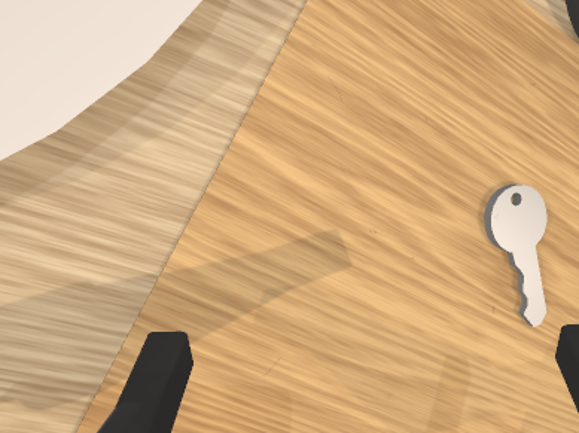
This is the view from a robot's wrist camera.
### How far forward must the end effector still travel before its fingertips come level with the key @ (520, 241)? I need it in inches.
2.2 in forward.

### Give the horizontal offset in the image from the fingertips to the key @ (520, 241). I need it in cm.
Should be 4.7 cm right.

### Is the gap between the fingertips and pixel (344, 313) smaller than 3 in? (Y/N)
Y

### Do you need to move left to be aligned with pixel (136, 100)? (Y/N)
Y

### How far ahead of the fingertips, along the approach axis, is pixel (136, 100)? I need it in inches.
Approximately 1.6 in.

